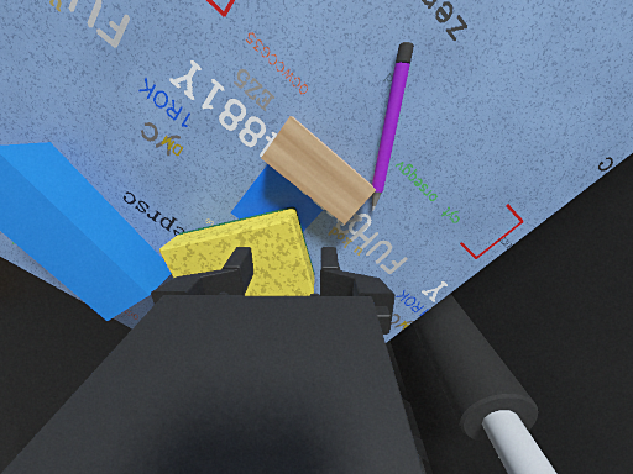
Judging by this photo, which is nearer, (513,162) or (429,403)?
(513,162)

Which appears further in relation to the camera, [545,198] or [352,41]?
[545,198]

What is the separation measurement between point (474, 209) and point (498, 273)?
0.498 m

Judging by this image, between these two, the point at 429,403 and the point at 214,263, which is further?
the point at 429,403

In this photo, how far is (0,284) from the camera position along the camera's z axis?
1.297 m

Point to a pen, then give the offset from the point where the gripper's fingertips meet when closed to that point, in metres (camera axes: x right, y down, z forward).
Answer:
[391,117], offset (0.071, -0.101, 0.044)

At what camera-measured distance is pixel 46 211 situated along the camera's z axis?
190 mm

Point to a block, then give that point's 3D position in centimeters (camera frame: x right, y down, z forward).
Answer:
(317,170), at (0.0, -4.9, 19.3)

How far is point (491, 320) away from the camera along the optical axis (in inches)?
22.01

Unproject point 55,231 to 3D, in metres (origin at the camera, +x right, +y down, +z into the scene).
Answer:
(-0.197, -0.004, 0.196)

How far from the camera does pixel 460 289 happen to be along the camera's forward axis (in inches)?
26.50

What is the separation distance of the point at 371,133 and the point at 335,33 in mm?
71

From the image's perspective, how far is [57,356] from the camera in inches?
58.57

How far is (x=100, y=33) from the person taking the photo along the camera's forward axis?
18.1cm

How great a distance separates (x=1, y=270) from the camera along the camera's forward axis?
1.265 m

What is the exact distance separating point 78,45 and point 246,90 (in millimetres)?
119

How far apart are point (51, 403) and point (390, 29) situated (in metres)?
2.568

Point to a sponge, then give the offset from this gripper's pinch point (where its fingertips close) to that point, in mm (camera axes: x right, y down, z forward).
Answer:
(266, 243), offset (-23, -8, 58)

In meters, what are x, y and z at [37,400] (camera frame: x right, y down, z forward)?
(-1.758, 1.033, 1.643)

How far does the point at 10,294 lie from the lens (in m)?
1.320
